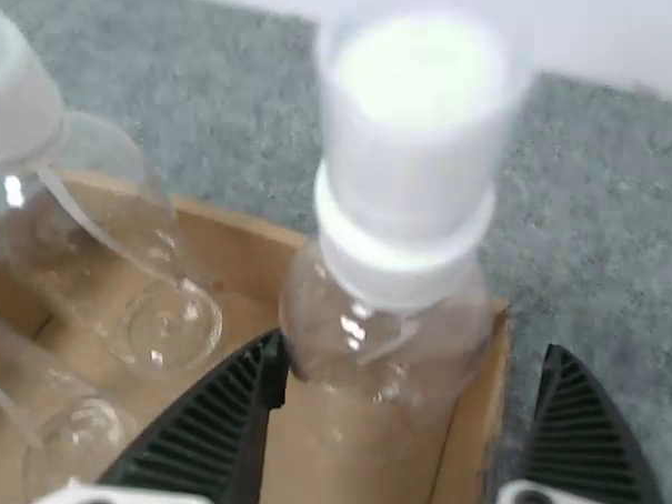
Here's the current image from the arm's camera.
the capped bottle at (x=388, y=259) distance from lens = 62mm
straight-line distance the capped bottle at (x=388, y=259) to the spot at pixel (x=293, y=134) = 195mm
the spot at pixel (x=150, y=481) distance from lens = 80mm
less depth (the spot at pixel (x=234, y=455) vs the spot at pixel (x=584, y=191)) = The spot at pixel (x=234, y=455)
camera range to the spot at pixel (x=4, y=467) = 169mm
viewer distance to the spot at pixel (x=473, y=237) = 63mm
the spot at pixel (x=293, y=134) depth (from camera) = 247mm
